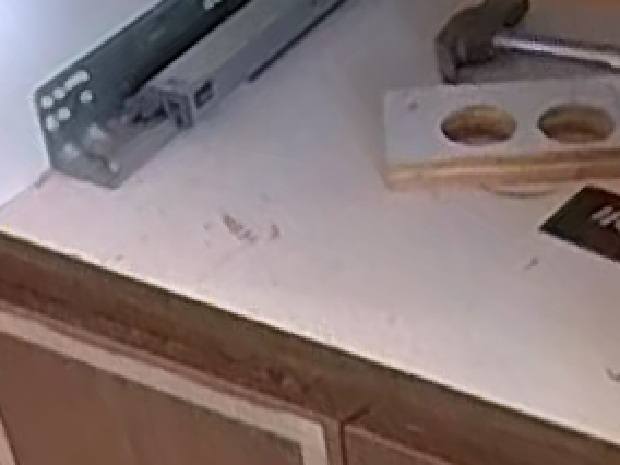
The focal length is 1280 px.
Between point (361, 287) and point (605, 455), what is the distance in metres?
0.130

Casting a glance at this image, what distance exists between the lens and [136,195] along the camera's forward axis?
627 mm

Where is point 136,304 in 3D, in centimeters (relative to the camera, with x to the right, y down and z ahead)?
(-7.8, 3.2, 57.8)

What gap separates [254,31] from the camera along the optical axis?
2.293 ft

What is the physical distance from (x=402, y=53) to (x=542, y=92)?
87 millimetres

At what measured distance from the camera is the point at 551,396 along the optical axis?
0.495 m

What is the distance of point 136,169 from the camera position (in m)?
0.647

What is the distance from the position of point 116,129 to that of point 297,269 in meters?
0.157

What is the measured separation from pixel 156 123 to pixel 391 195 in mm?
134

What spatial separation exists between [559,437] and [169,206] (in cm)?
22.6

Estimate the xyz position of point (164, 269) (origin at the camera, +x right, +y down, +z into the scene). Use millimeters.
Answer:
(-65, 17, 577)

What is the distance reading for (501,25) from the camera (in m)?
0.689

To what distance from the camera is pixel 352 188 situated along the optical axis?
603 millimetres

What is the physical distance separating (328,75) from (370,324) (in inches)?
7.75

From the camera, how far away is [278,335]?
0.543 m

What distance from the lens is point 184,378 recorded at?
570 millimetres

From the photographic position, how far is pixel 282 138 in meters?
0.652

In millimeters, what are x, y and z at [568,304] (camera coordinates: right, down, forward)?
(107, 30, 529)
